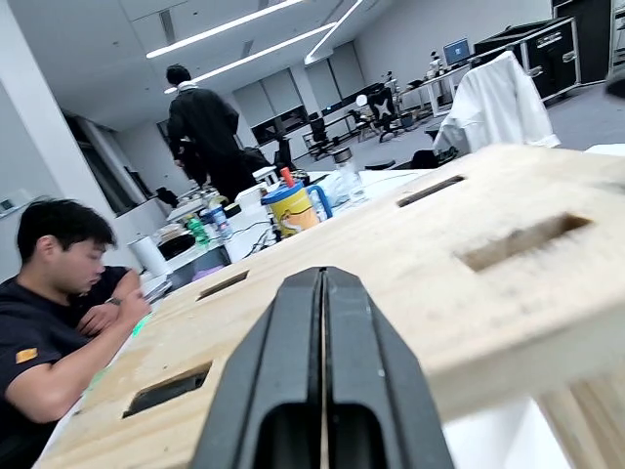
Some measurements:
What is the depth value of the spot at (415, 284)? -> 106 millimeters.
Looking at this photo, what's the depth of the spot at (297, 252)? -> Roughly 176 millimeters.
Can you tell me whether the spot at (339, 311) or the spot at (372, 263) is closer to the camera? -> The spot at (339, 311).
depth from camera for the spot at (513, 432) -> The spot at (513, 432) sits about 258 millimeters away.
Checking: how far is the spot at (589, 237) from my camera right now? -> Its depth is about 91 millimeters.
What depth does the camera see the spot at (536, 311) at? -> Roughly 78 millimeters from the viewpoint.
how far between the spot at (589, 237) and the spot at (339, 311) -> roughly 83 millimeters
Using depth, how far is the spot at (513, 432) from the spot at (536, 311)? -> 254 millimeters
